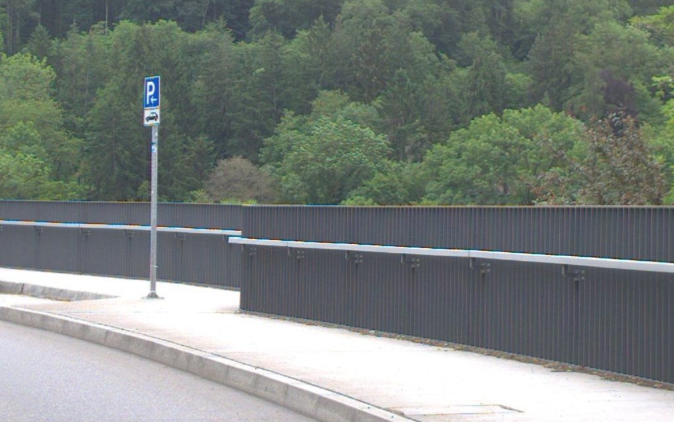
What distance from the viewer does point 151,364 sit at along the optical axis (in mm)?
20985

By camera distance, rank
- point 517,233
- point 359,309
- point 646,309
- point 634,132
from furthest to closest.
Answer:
point 634,132, point 359,309, point 517,233, point 646,309

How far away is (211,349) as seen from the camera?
2064 cm

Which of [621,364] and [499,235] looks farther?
[499,235]

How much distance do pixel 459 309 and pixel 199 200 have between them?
15937mm

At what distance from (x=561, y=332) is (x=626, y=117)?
7.43 metres

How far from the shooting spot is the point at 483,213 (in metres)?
21.3

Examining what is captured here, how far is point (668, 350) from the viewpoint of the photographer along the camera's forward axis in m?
16.9

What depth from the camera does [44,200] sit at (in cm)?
4363

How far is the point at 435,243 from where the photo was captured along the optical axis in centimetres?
2259

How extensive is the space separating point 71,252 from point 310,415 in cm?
2652

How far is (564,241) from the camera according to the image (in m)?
19.3

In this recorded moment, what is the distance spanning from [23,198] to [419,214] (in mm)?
22409

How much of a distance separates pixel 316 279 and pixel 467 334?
187 inches

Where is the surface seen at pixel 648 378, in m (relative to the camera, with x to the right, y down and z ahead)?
(2.32, 1.25, 17.22)

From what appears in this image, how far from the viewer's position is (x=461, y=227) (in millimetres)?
21780

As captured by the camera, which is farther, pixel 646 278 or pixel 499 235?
pixel 499 235

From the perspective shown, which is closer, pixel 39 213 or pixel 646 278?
pixel 646 278

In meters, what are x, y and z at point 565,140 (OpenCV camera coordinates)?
(2.57, -0.78, 25.89)

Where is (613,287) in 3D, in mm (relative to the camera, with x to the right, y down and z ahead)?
(2179, 605, 18168)

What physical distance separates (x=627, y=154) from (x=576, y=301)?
22.4 ft

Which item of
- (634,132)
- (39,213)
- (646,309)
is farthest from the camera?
(39,213)

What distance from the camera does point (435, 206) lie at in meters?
22.6
